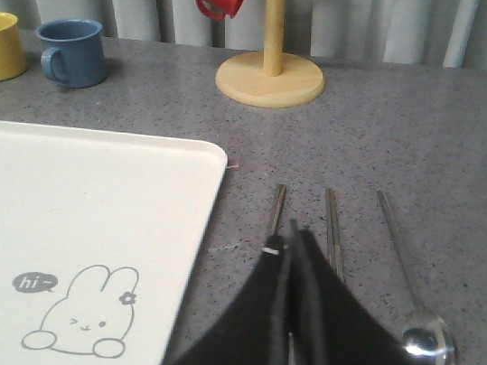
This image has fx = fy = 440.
[request] Tell me the end-effector-frame translation to the spoon located at column 408, row 278.
a) 9.4 cm left, 14.9 cm down and 19.4 cm forward
b) 9.4 cm right, 14.9 cm up and 19.4 cm forward
c) 9.4 cm right, 14.9 cm down and 19.4 cm forward
d) 9.4 cm left, 14.9 cm up and 19.4 cm forward
[reply] c
[request] fingertips—the chopsticks located at column 278, row 207 distance?
a) 28.9 cm
b) 49.4 cm
[reply] a
